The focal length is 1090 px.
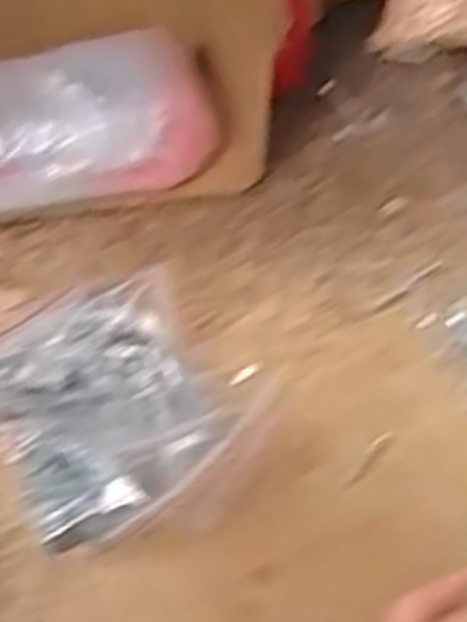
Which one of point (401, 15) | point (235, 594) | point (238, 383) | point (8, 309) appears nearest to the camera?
point (235, 594)

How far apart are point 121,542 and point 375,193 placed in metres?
0.292

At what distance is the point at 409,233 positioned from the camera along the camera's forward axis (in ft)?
2.163

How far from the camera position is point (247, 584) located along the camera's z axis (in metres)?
0.489

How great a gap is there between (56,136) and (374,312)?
210 millimetres

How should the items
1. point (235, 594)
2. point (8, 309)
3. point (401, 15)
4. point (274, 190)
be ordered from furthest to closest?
point (401, 15) > point (274, 190) > point (8, 309) > point (235, 594)

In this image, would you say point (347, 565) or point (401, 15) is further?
point (401, 15)

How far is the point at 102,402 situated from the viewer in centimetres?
51.8

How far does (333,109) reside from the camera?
0.760 metres

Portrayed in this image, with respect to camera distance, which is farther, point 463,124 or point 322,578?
point 463,124

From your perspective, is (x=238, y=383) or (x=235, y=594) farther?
(x=238, y=383)

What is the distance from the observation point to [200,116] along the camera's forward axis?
679 millimetres

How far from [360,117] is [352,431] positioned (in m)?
0.280

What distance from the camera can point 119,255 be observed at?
65.5 centimetres

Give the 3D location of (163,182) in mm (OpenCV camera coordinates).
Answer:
(-44, -80, 677)

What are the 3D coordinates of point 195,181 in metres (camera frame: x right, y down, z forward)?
(-0.024, -0.082, 0.684)

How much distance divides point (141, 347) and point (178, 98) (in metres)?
0.195

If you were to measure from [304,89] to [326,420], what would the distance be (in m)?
0.300

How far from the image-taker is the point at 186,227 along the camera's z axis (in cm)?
66.7

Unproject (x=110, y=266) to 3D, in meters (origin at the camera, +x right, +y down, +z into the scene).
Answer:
(-0.075, -0.027, 0.653)

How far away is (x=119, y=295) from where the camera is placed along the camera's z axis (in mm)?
587

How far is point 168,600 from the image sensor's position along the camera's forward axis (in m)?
0.483

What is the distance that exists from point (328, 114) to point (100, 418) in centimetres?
33.3
